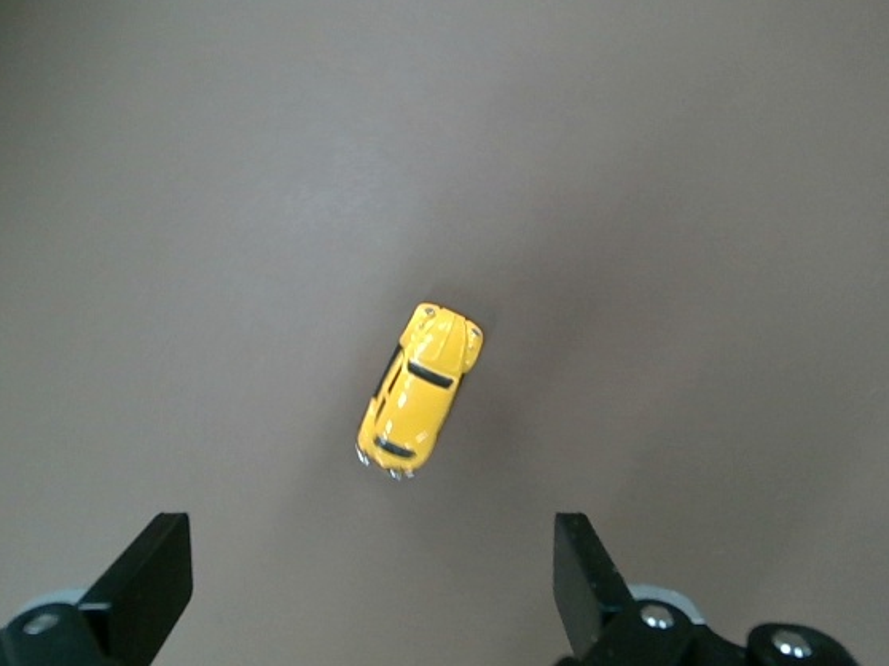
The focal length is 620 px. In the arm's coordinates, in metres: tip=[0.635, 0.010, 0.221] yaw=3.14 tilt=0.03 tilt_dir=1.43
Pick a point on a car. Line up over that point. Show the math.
Car: at (437, 348)
Going straight down, the gripper lands at: (398, 348)
Offset right in the image ≈ 0.024 m
Offset up in the image ≈ 0.003 m
Image right, in the arm's axes = (cos(yaw), sin(yaw)) = (cos(3.14), sin(3.14)) = (-1.000, 0.002)
Image up, in the arm's axes = (-sin(yaw), cos(yaw)) = (-0.002, -1.000)
Move = offset right × image right + offset up × image up = 0.024 × (-1.000, 0.002) + 0.003 × (-0.002, -1.000) = (-0.024, -0.003) m
Target = tip + move = (0.635, 0.010) + (-0.024, -0.003) = (0.611, 0.007) m
Distance to move = √((-0.024)² + (-0.003)²) = 0.024 m
Already lined up (within 0.02 m)? 0.024 ≥ 0.02, so no
